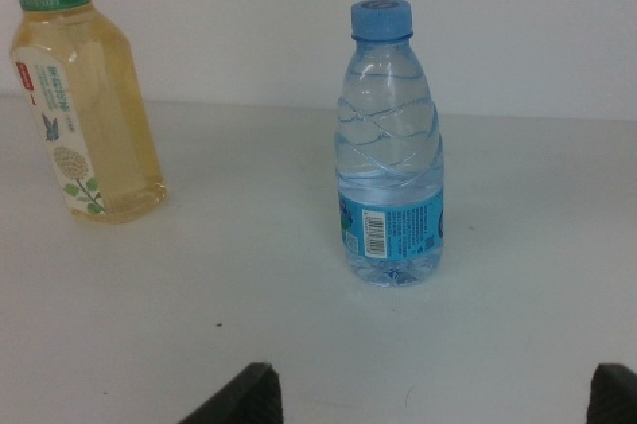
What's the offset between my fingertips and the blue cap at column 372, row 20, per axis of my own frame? left: 0.9 inches, up: 2.7 inches, forward: 9.0 inches
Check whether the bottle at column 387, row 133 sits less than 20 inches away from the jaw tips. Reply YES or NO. YES
